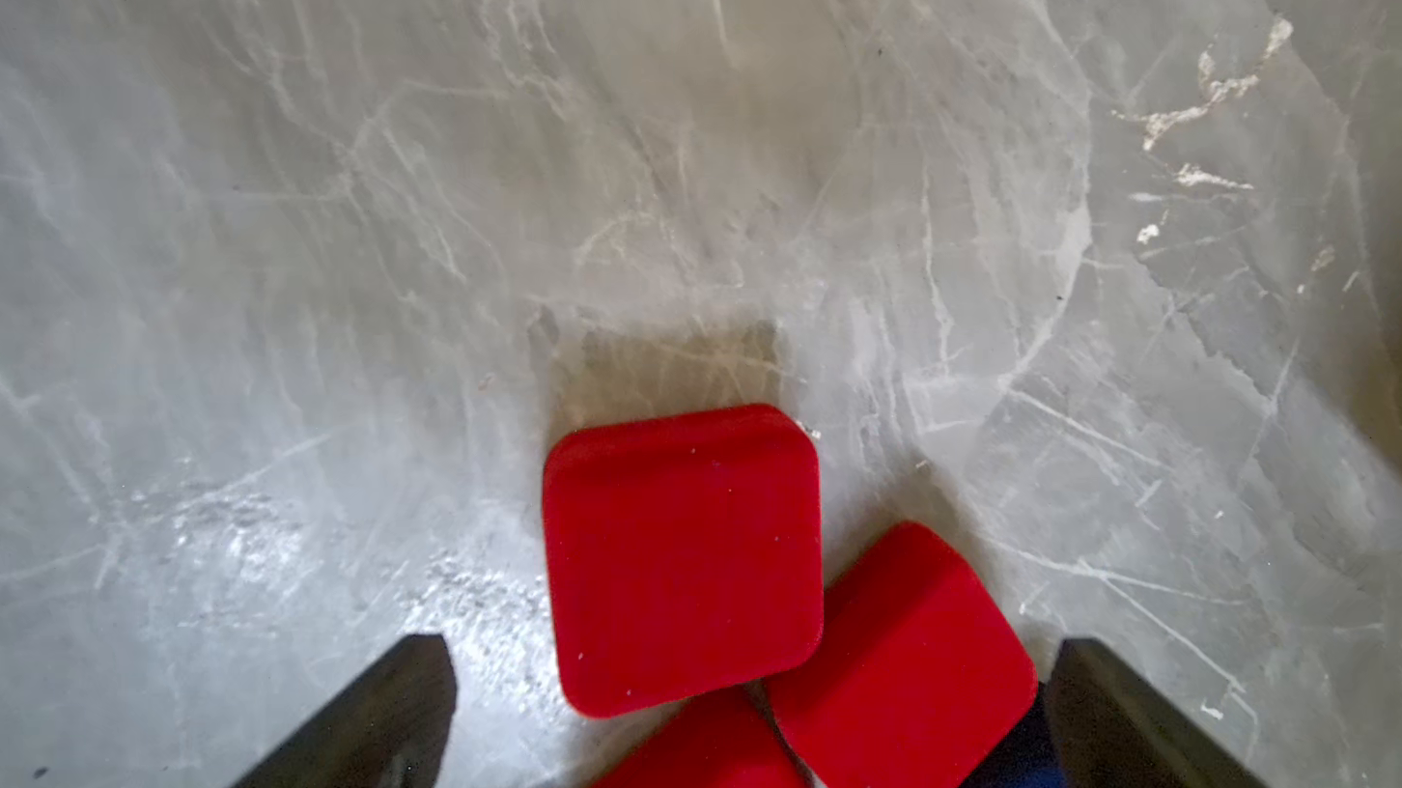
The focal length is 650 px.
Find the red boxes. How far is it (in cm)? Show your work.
Location: (679, 558)
Endpoints: (547, 580), (821, 540)
Size in pixels = sqrt((821 - 547)**2 + (580 - 540)**2) = 277 px
Actual size ~ 5.8 cm
Depth = focal length * actual size / size in pixels = 650 * 5.8 / 277 = 13.6 cm
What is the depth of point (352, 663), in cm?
14.0
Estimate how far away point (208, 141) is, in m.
0.12
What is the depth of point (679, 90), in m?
0.14
